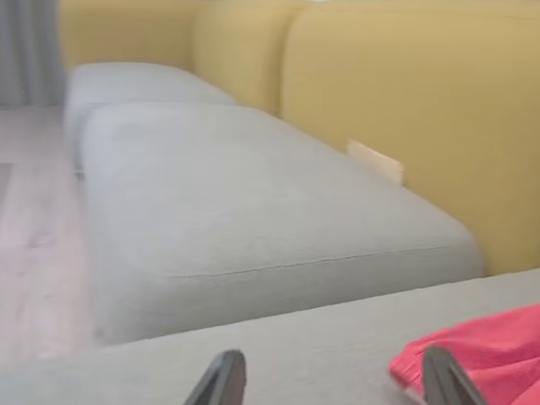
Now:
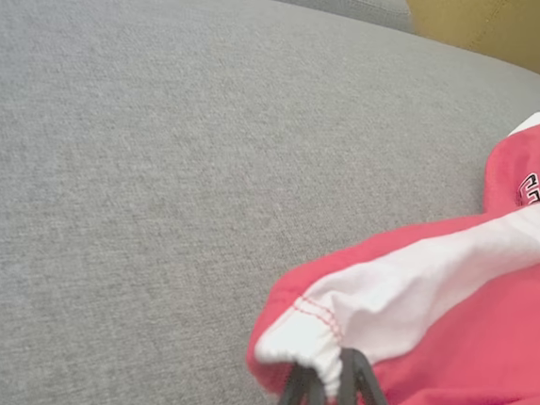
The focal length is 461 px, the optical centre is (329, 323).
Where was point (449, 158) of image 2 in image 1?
out of view
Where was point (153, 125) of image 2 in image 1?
out of view
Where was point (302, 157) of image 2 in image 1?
out of view
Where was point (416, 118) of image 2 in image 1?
out of view
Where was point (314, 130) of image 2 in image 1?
out of view
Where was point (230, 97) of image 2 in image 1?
out of view
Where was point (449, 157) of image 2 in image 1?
out of view
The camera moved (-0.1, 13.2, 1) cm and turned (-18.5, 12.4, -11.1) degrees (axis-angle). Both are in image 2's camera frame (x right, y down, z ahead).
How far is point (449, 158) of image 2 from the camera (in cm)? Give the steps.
Same point in image 1: out of view, so can't triangulate
Estimated depth ≈ 29.9 cm
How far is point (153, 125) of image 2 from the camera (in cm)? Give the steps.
Same point in image 1: out of view, so can't triangulate
Estimated depth ≈ 20.5 cm
